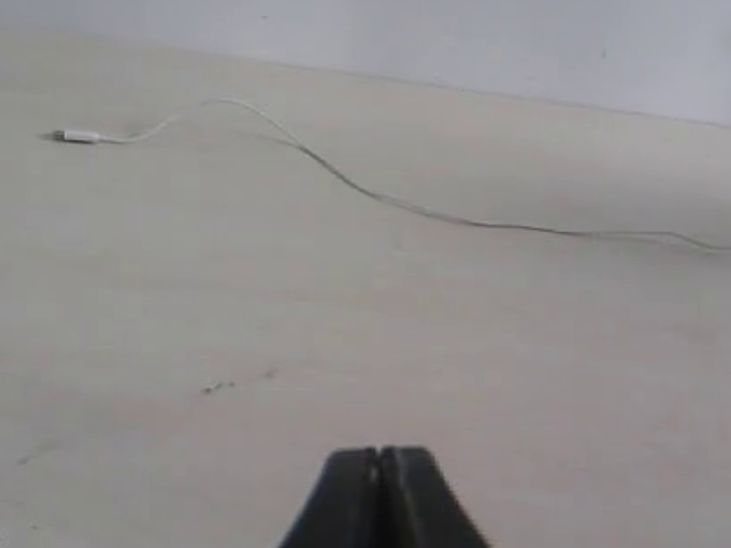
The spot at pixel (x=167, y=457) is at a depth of 339 millimetres.
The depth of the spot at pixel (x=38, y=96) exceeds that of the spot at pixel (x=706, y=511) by 197 millimetres.
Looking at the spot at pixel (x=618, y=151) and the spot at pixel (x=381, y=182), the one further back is the spot at pixel (x=618, y=151).
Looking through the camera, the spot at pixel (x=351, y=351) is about 406 millimetres away.
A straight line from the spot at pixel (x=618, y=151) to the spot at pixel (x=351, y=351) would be 313 millimetres long.
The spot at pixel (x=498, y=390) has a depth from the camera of 400 millimetres.
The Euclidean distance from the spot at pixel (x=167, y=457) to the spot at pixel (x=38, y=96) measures 312 millimetres.
